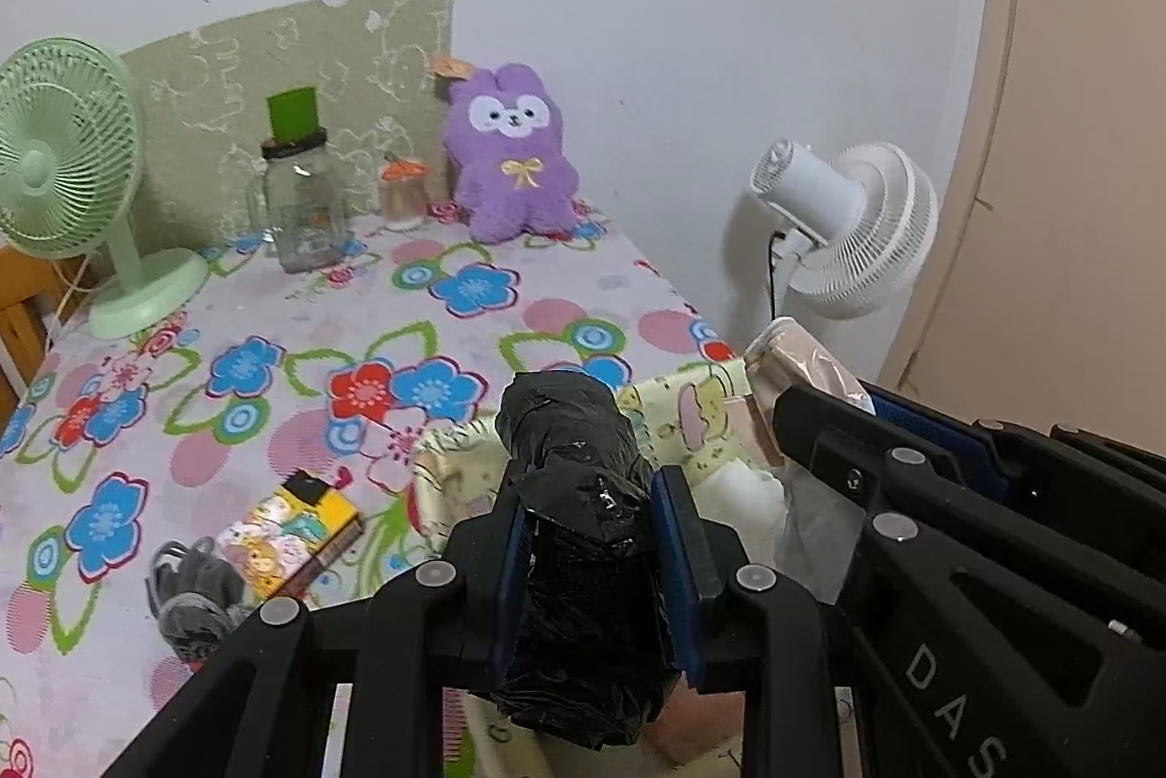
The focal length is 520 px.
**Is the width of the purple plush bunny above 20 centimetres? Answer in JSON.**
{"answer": false}

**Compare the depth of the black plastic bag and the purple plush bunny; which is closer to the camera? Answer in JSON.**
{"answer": "black plastic bag"}

